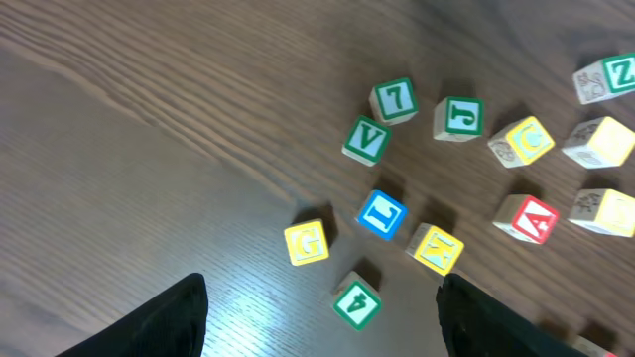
the green-lettered cube at (x=457, y=110) left/right of gripper = Right.
the yellow-faced cube at (x=305, y=237) L/R = Left.
left or right the block at (x=526, y=218) = Right.
